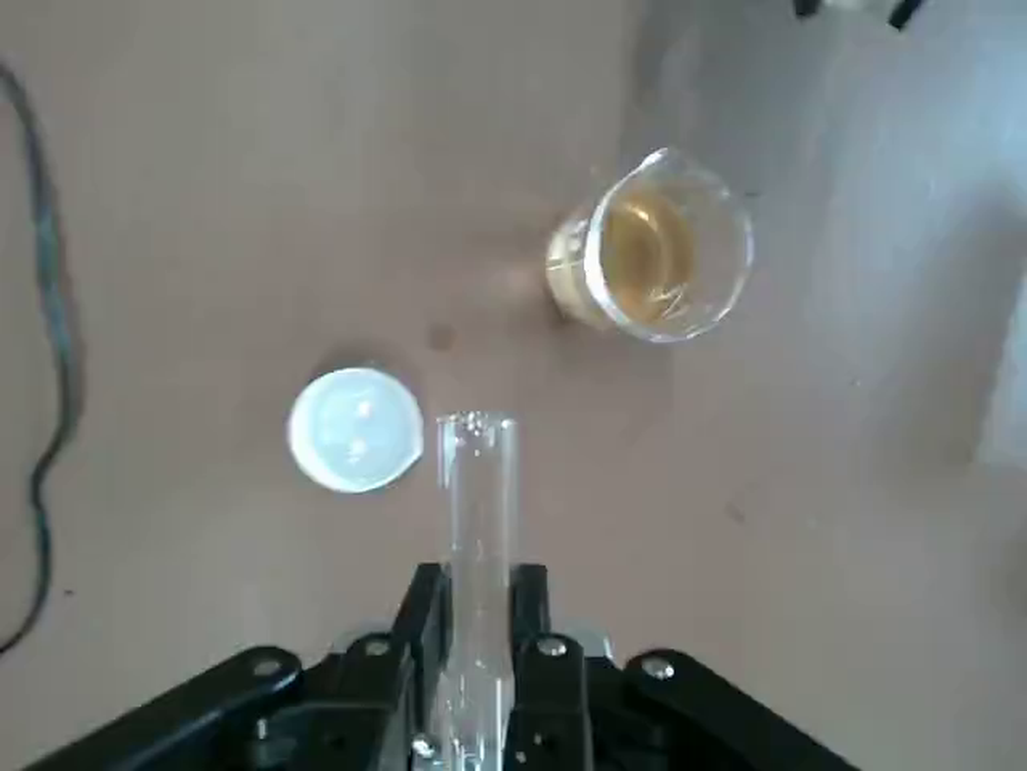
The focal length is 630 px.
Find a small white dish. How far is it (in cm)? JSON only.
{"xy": [357, 429], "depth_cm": 33.3}
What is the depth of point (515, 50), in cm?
34.0
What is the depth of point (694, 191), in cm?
28.5
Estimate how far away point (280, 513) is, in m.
0.350
